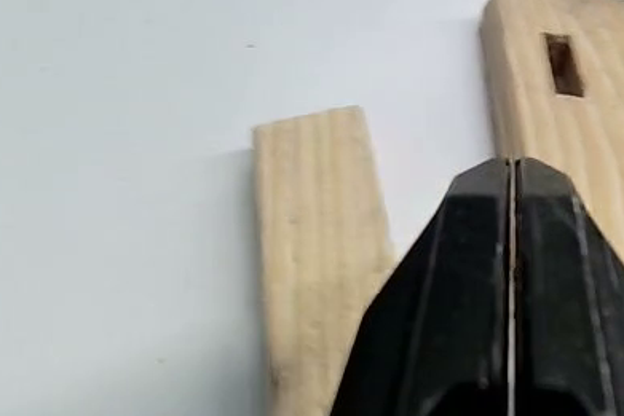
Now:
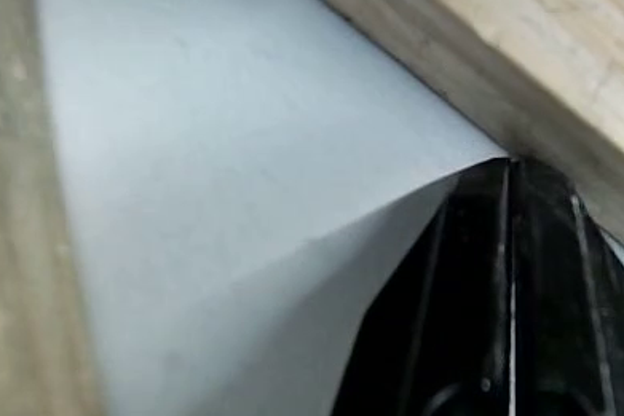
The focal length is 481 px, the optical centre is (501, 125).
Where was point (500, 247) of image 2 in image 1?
on the gripper
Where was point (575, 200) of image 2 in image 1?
on the gripper
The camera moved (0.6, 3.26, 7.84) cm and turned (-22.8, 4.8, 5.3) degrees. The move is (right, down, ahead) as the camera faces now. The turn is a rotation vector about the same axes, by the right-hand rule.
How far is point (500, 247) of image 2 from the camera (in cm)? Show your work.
In image 1: it moves with the camera, so can't triangulate
Estimated depth ≈ 6.7 cm
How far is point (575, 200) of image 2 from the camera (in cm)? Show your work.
In image 1: it moves with the camera, so can't triangulate
Estimated depth ≈ 7.9 cm
